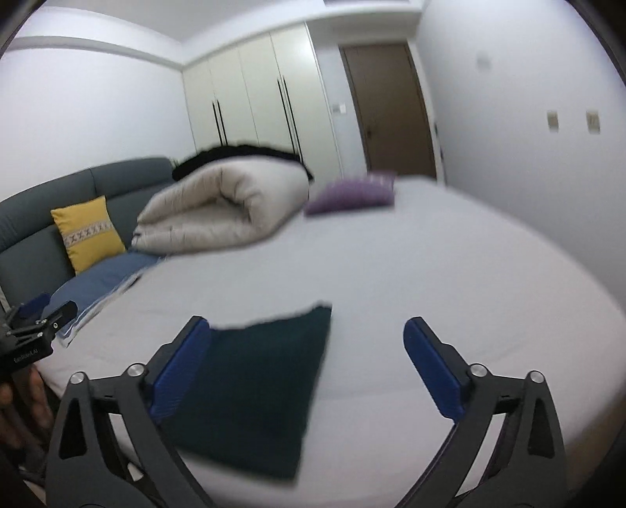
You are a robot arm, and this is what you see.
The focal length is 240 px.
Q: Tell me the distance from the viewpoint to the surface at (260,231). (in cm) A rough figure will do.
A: 87 cm, roughly.
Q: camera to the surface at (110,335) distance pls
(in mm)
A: Roughly 510 mm.
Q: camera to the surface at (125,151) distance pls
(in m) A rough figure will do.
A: The surface at (125,151) sits about 1.44 m away.
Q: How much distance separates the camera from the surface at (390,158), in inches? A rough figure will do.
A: Roughly 104 in.
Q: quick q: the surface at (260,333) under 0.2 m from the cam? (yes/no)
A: no
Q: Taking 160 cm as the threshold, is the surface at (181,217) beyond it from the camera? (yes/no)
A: no
